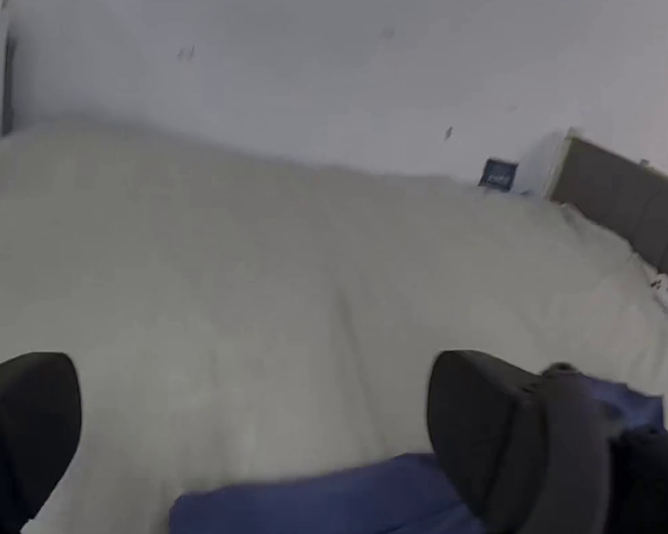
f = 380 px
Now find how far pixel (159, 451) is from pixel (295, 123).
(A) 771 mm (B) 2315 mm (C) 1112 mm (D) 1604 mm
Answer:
(C) 1112 mm
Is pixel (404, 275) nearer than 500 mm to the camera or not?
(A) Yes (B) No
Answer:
(B) No
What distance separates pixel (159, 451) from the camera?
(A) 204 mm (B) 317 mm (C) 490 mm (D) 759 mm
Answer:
(B) 317 mm
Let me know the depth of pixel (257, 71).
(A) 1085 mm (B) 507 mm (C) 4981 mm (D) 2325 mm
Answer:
(A) 1085 mm
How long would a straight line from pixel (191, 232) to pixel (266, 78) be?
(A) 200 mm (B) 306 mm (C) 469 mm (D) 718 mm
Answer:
(D) 718 mm
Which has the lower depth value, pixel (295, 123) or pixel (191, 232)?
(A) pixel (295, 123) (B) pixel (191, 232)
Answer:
(B) pixel (191, 232)
